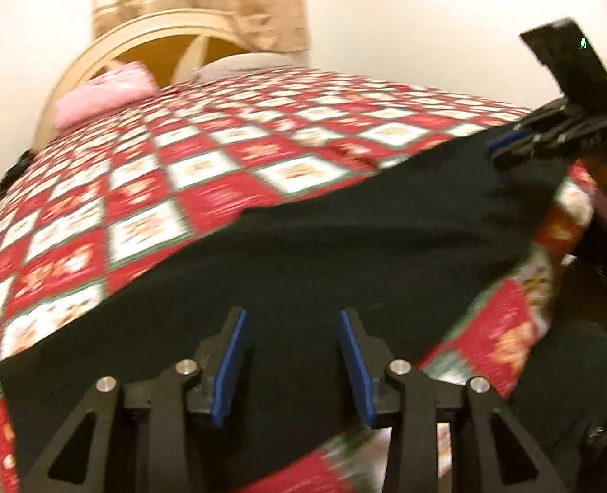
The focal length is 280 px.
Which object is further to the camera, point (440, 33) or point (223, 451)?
point (440, 33)

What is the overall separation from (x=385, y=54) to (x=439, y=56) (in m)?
0.516

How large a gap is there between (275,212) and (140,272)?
12.7 centimetres

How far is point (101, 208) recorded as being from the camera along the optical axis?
0.974 feet

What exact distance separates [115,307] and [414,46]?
2.080m

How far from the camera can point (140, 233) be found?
0.248 meters

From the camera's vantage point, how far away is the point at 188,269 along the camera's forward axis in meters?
0.180

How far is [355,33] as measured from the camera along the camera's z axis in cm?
180.1

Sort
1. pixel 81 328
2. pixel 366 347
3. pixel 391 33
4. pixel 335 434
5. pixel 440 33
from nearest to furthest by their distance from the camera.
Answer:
pixel 366 347, pixel 335 434, pixel 81 328, pixel 440 33, pixel 391 33

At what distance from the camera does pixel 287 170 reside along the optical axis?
1.081 feet

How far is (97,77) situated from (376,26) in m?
1.967

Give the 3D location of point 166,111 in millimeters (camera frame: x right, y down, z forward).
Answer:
(-438, -436, 733)

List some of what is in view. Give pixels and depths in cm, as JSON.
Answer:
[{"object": "pink pillow", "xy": [105, 93], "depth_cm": 93.9}, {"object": "curved headboard", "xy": [141, 30], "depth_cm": 107.2}]

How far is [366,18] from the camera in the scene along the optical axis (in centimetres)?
161.4

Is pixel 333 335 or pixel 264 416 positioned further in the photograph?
pixel 333 335

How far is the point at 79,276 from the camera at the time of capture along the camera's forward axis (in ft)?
0.664

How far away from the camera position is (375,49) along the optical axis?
5.625 ft

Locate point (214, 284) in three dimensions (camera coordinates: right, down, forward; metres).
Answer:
(-0.058, 0.025, 0.173)
